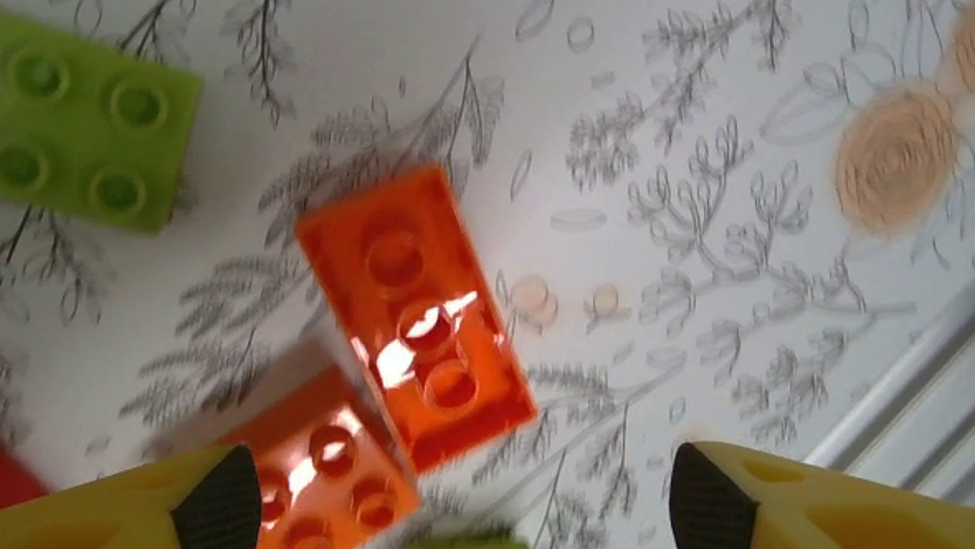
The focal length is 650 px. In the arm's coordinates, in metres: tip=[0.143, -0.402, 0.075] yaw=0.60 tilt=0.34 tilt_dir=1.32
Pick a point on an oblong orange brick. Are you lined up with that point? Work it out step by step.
Oblong orange brick: pixel (413, 321)
Going straight down, the gripper lands at: (406, 354)
Offset right in the picture: about 0.002 m
Offset up in the picture: about 0.007 m
Picture right, in the arm's axes = (cos(yaw), sin(yaw)) = (cos(0.60), sin(0.60)) = (0.825, 0.565)
Picture up, in the arm's axes = (-sin(yaw), cos(yaw)) = (-0.565, 0.825)
Move = offset right * picture right + offset up * picture up = 0.002 * (0.825, 0.565) + 0.007 * (-0.565, 0.825) = (-0.002, 0.007) m
Target = tip + move = (0.143, -0.402) + (-0.002, 0.007) = (0.141, -0.395) m
Distance to move = sqrt((-0.002)^2 + 0.007^2) = 0.007 m
Lined up (within 0.02 m)? 0.007 < 0.02, so yes
